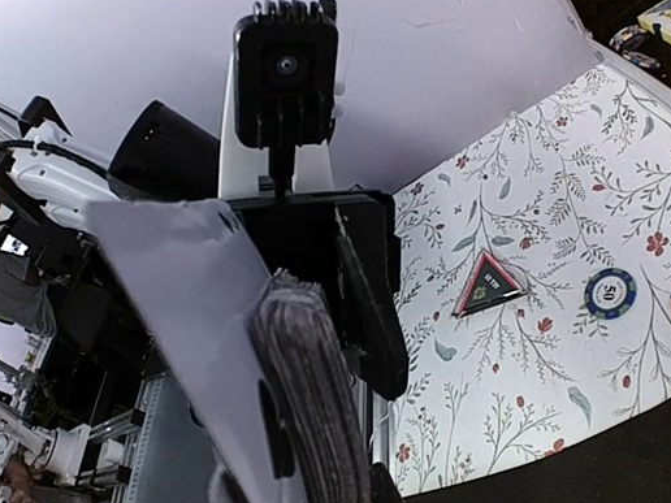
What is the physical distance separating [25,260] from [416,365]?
8.545 ft

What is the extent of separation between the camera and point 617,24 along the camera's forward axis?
34.7 cm

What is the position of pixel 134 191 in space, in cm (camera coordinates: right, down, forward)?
(-11.2, -3.4, 23.0)

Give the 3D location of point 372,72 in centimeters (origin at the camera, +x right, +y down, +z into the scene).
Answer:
(4.4, -21.1, 49.1)

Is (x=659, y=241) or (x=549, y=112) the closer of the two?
(x=659, y=241)

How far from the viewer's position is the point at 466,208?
0.432 metres

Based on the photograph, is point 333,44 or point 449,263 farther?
point 449,263

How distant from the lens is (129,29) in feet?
1.480

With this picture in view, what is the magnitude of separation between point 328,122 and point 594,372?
0.772ft

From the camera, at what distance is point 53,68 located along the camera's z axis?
0.480 meters

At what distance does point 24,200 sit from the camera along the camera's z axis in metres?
0.345

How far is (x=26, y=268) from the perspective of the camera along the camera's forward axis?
2.148 m

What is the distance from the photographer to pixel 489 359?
0.321 meters

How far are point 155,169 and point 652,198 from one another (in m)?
0.345

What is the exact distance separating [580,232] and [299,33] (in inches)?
11.18

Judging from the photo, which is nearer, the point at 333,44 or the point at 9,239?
the point at 333,44

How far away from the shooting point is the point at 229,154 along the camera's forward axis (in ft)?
0.586

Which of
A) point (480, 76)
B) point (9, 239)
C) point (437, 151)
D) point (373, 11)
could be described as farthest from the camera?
point (9, 239)

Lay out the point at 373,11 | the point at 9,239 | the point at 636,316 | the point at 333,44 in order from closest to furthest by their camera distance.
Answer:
the point at 333,44 → the point at 636,316 → the point at 373,11 → the point at 9,239

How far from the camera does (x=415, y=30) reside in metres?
0.450

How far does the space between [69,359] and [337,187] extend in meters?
3.250

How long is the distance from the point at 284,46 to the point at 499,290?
0.279m

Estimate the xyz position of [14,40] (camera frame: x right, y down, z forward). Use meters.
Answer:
(-0.432, -0.287, 0.443)
